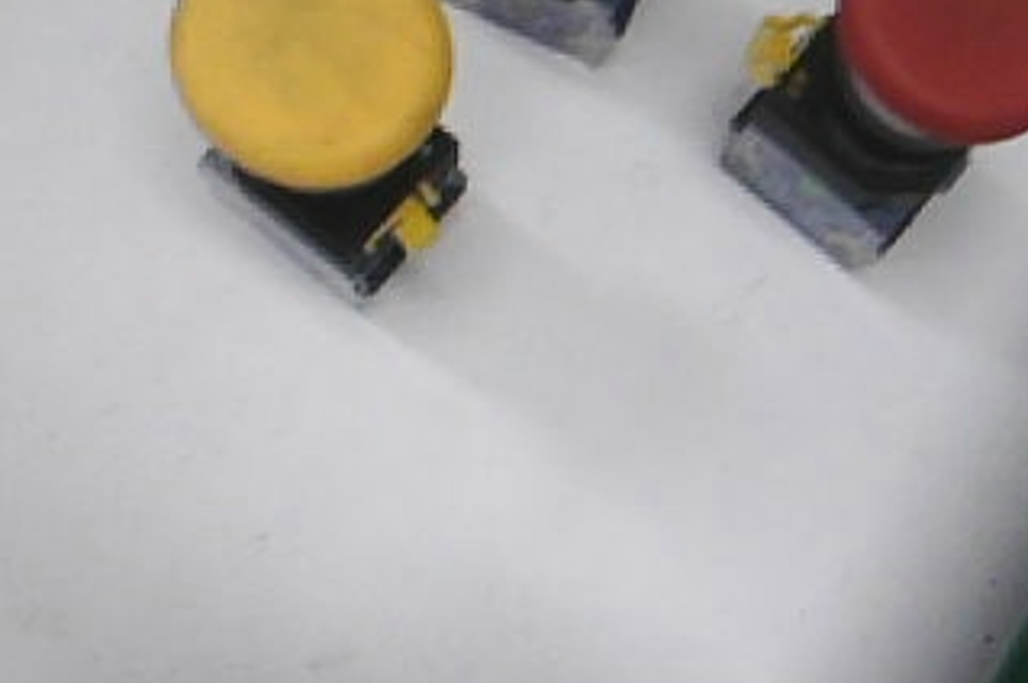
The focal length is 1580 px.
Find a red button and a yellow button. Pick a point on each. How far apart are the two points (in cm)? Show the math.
Red button: at (965, 11), depth: about 23.1 cm
Yellow button: at (314, 40), depth: about 21.8 cm
Offset across the image: about 9.2 cm
Depth offset = 23.1 - 21.8 = 1.3 cm
Total distance = sqrt(offset across the image^2 + depth offset^2) = sqrt(9.2^2 + 1.3^2) = 9.3 cm
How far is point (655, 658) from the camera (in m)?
0.287
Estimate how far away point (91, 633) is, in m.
0.274
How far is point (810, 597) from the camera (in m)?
0.293
